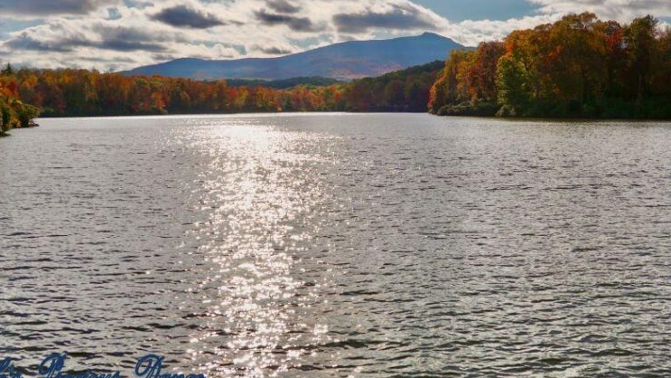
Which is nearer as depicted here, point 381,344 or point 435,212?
point 381,344

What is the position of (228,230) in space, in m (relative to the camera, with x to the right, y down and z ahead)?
(-4.32, 1.66, 26.65)

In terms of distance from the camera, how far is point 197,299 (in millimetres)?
17127

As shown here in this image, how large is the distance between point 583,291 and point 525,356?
17.3 ft

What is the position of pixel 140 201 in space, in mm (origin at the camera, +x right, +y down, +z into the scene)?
(-9999, 614, 34209)

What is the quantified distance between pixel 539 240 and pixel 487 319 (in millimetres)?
9503

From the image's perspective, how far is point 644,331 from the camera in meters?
14.0

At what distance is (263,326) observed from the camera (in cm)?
1505

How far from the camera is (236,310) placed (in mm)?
16205

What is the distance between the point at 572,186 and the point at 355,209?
14.7 meters

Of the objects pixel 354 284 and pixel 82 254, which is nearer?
pixel 354 284

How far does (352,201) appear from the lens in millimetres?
33967

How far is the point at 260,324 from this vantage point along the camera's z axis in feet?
49.8

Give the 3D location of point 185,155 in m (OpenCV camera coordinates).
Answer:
(-15.07, -3.45, 66.65)

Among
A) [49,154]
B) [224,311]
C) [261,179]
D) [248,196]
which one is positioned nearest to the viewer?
[224,311]

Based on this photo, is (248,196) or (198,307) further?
(248,196)

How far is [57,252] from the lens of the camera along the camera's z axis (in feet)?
74.4

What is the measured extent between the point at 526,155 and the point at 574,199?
86.3 feet

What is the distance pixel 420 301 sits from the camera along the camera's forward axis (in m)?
16.7

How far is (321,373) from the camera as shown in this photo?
12.3 m

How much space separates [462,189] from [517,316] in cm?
2265

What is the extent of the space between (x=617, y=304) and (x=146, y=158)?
51694 millimetres

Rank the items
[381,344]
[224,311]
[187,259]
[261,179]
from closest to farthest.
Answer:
1. [381,344]
2. [224,311]
3. [187,259]
4. [261,179]
